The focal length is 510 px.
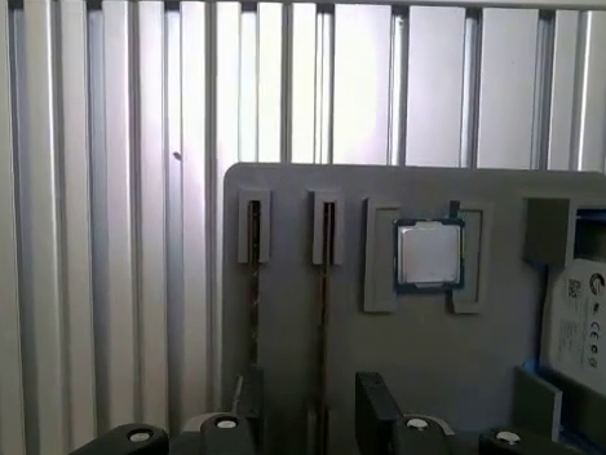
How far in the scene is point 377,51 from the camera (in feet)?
0.90

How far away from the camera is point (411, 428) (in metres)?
0.11

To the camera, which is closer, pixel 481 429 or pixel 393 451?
pixel 393 451

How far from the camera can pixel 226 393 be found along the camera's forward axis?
0.27 metres

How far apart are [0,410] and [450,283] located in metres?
0.25

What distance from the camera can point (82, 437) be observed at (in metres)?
0.27

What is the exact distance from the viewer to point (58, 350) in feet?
0.88

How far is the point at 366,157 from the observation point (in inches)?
10.86

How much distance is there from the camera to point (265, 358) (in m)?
0.27

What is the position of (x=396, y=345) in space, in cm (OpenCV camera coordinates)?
(5.0, 6.4, 27.6)

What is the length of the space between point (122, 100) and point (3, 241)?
98 millimetres

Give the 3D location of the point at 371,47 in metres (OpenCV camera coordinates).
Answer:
(0.036, -0.094, 0.274)

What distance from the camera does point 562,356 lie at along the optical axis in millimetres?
259

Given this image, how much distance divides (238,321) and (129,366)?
66 millimetres

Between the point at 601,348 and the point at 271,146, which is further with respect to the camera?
the point at 271,146

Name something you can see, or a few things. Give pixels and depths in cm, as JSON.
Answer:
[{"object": "CPU", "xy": [428, 256], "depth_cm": 26.3}, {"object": "grey parts tray", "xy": [480, 190], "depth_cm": 27.5}, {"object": "ribbed aluminium table", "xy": [54, 256], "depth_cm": 26.5}]

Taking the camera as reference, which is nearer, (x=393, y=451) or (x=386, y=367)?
(x=393, y=451)

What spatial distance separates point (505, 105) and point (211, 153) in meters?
0.16
